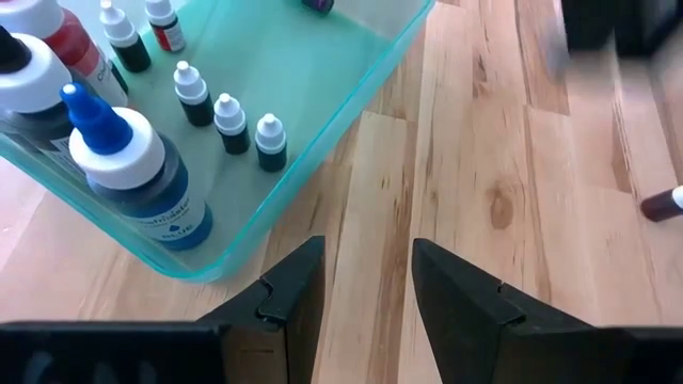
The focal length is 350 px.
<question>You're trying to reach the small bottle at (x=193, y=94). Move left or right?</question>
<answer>left</answer>
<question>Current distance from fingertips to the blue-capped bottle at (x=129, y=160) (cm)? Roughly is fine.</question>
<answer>9</answer>
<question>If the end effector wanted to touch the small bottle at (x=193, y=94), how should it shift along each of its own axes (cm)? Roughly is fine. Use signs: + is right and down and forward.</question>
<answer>(-10, -4, 13)</answer>
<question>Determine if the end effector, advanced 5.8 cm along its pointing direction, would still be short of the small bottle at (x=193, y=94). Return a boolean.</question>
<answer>True</answer>
